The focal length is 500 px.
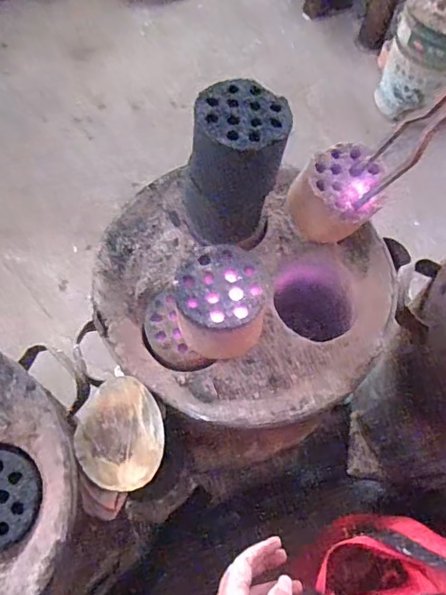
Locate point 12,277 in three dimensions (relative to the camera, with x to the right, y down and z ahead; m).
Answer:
(-0.658, -0.062, 1.568)

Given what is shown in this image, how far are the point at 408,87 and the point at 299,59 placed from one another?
19.07 inches

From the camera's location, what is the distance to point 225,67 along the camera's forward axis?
6.526ft

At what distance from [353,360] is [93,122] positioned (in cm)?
161.0

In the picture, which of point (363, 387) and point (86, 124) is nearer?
point (363, 387)

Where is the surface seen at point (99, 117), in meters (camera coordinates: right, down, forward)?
(-0.467, -0.677, 1.894)

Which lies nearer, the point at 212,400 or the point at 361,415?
the point at 212,400

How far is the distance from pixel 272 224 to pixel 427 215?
4.068 feet

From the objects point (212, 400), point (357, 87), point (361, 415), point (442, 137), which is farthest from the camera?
point (357, 87)

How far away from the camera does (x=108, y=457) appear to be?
551 mm

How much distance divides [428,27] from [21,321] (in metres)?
1.569

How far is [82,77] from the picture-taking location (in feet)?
6.512

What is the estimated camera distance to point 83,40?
82.29 inches

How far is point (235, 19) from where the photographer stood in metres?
2.138

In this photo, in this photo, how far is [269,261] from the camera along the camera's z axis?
64.7 centimetres

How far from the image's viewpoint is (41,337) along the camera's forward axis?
4.907 feet

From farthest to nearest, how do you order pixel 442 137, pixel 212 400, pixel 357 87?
pixel 357 87
pixel 442 137
pixel 212 400

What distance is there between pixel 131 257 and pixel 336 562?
16.46 inches

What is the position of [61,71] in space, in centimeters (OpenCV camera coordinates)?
(-63.6, -89.2, 198.5)

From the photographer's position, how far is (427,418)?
0.872 metres

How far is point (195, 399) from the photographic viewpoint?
55.8 cm

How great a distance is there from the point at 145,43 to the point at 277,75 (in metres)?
0.585

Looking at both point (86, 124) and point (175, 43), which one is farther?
point (175, 43)
